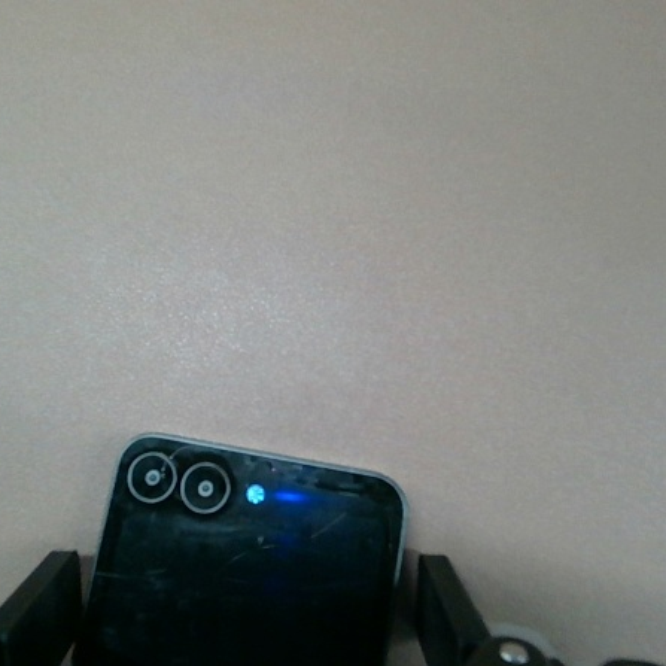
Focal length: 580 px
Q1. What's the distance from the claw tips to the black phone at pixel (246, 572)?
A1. ~2.2 centimeters.

